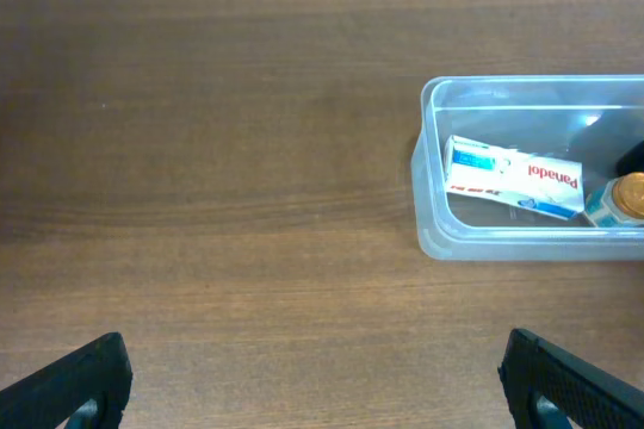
The small jar at pixel <624, 204> sideways from the fingers: how far? Answer in cm.
25.1 centimeters right
Is the small jar at pixel <624, 204> beyond where the jaws end up after a 30 centimeters advance along their pointing direction? Write 1 for yes and 0 for no.
0
